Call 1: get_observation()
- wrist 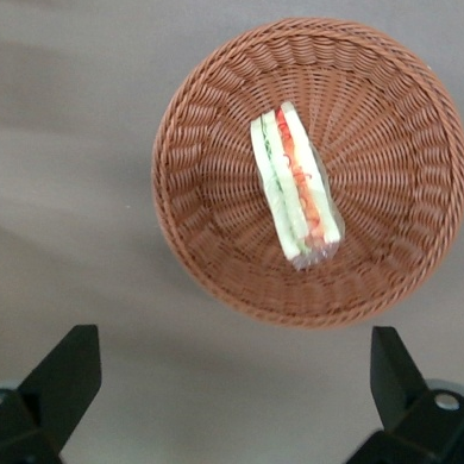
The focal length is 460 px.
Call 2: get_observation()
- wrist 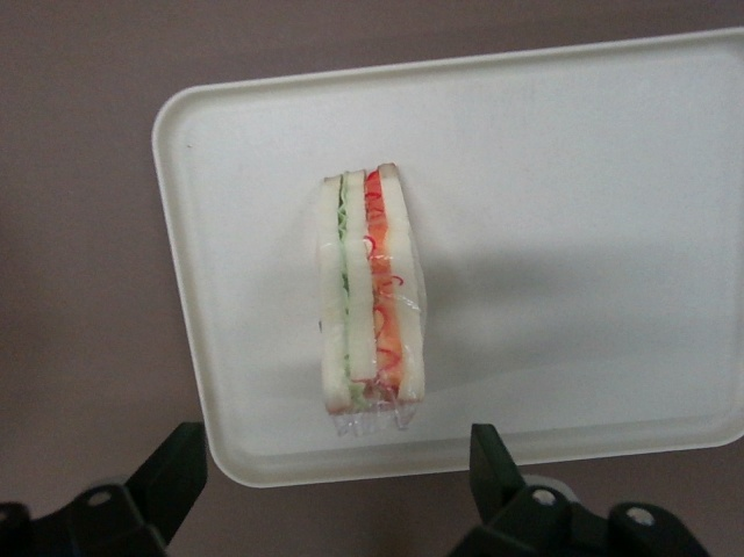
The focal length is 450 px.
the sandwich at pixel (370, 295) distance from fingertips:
69mm
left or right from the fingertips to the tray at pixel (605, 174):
right
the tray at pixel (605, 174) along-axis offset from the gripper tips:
132mm
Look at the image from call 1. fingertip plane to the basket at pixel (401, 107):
300mm
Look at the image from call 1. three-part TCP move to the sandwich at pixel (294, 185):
31mm to the right / 14mm up / 233mm forward
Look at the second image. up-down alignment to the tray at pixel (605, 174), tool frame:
100mm up
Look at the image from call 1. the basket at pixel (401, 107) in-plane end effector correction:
138mm to the right / 78mm up
